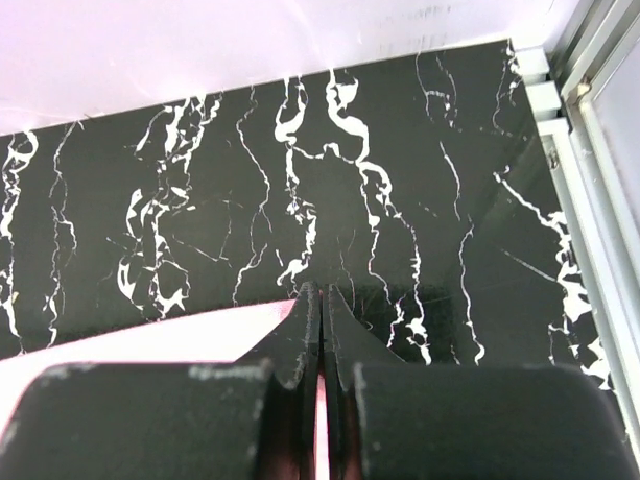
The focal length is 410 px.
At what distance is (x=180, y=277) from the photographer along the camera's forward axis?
268 millimetres

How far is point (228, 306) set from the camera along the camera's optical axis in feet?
0.839

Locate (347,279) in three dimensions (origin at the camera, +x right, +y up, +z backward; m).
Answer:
(0.016, -0.024, -0.248)

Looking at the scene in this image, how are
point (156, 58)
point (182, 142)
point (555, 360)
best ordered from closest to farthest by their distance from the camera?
point (555, 360), point (156, 58), point (182, 142)

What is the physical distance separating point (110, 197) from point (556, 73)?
0.337m

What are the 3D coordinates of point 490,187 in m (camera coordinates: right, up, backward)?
(0.104, 0.032, -0.248)

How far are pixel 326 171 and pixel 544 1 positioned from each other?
0.174 meters

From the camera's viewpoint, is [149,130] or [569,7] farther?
[149,130]

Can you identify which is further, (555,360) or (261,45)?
(261,45)

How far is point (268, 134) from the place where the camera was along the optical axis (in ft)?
0.944

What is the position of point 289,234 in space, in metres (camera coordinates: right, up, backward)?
(-0.019, 0.004, -0.263)

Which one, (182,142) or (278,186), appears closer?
(278,186)

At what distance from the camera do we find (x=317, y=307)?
120 mm

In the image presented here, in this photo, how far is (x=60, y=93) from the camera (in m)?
0.294

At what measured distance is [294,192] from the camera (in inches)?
10.66

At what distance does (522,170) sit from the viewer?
9.76 inches

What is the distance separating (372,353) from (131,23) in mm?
251

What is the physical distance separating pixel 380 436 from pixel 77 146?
0.354 meters

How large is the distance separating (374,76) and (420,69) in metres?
0.032

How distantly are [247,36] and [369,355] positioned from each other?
0.787 ft

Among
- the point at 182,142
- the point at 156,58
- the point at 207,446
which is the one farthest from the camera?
the point at 182,142

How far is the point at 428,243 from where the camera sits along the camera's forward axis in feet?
0.804

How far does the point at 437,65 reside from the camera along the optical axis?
28.0 cm
